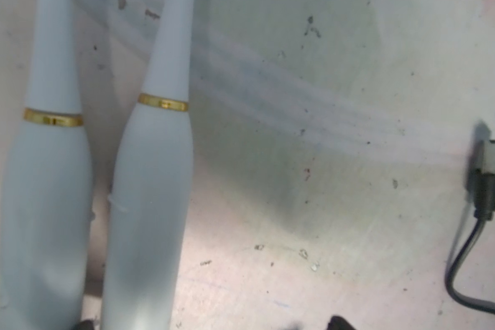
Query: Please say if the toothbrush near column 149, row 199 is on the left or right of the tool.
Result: left
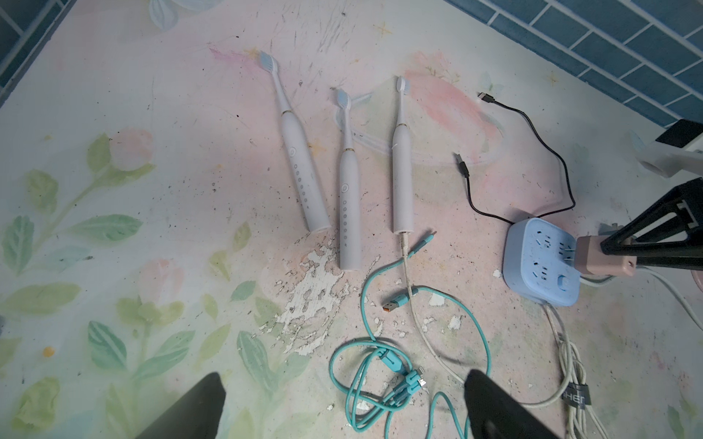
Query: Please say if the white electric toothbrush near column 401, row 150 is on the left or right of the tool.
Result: right
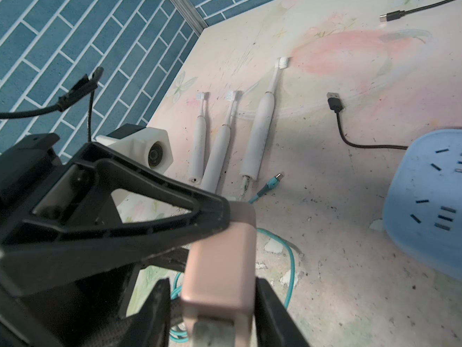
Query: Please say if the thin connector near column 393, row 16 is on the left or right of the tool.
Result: right
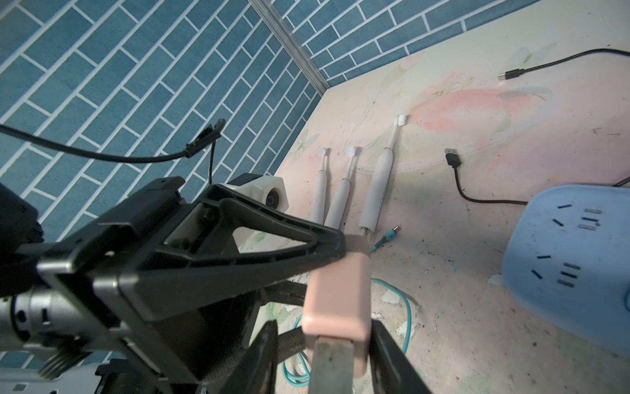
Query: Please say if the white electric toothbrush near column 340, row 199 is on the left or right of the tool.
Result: right
